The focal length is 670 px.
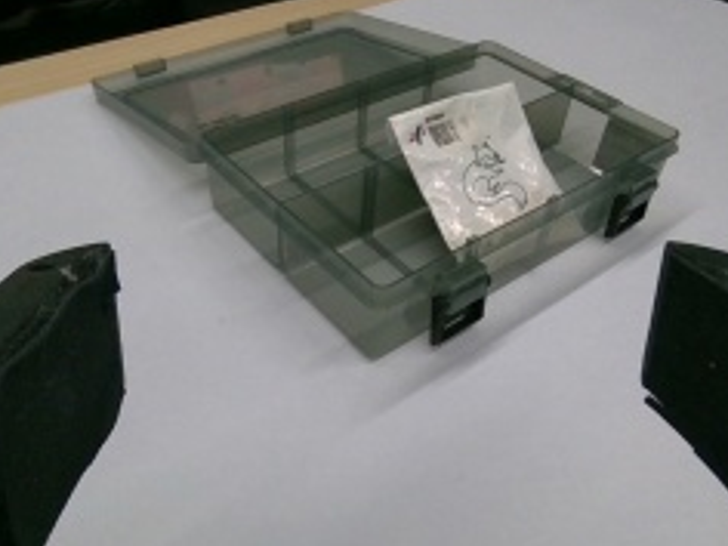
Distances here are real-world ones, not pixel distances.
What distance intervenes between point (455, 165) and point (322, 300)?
92mm

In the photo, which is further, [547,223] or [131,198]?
[131,198]

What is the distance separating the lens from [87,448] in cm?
8.8

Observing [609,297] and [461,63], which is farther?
[461,63]

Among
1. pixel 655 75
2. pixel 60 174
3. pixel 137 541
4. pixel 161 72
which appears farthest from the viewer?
pixel 655 75

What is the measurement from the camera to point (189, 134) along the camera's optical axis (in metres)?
0.355

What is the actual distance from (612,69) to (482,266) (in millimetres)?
287

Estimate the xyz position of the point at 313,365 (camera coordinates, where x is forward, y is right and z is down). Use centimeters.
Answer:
(25.9, -2.0, 3.6)

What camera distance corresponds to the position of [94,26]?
184.0cm

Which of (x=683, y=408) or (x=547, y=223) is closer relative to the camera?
(x=683, y=408)

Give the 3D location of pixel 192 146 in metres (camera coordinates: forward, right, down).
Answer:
(0.319, -0.082, -0.061)

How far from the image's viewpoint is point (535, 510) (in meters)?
0.220

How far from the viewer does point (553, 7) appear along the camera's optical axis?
560 millimetres

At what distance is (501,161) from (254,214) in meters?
0.120

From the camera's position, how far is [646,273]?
0.315m

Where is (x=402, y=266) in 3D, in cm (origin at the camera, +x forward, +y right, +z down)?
(30.6, 1.7, -0.3)

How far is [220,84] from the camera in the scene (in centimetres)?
40.8

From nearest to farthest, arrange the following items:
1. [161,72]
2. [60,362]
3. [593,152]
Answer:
[60,362], [593,152], [161,72]

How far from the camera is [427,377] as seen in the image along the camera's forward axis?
25.8 centimetres

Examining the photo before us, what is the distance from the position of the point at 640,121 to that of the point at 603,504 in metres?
0.205

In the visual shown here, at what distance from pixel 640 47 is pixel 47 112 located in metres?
0.417

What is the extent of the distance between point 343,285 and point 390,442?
5.8 cm

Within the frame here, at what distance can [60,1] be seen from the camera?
1913 millimetres
